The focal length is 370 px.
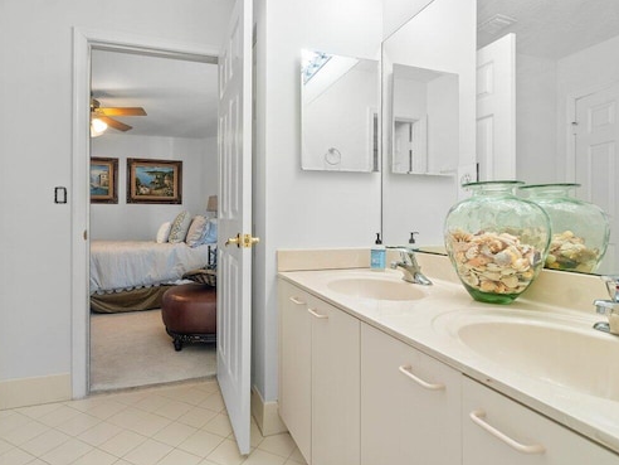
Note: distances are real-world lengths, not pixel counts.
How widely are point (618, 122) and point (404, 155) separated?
3.21 feet

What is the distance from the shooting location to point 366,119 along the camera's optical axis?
1.96m

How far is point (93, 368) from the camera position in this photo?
2.41m

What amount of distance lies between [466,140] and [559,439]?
49.4 inches

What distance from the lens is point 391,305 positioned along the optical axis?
3.59 feet

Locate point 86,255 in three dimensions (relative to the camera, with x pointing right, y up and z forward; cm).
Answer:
(-130, -13, 205)

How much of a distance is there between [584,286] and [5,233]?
8.34 ft

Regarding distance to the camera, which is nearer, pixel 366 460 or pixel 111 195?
pixel 366 460

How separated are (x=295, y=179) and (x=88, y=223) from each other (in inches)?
50.2

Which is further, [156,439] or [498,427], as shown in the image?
[156,439]

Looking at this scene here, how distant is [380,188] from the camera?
6.61 ft

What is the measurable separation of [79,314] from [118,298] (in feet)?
6.38

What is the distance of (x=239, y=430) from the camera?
154 centimetres

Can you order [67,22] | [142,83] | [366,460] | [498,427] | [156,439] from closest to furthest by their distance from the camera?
[498,427] < [366,460] < [156,439] < [67,22] < [142,83]

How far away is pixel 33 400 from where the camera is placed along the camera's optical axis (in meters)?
1.93

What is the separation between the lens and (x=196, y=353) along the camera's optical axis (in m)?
2.77

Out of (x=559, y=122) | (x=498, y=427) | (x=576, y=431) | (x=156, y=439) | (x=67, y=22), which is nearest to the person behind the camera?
(x=576, y=431)

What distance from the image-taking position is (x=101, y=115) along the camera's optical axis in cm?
393

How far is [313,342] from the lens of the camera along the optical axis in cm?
132

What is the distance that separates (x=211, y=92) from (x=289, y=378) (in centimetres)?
351

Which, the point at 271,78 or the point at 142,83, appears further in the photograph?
the point at 142,83

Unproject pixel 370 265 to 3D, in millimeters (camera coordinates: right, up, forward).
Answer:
(302, -166, 1862)

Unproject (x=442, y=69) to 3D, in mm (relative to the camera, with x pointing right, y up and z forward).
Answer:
(579, 713, 1673)
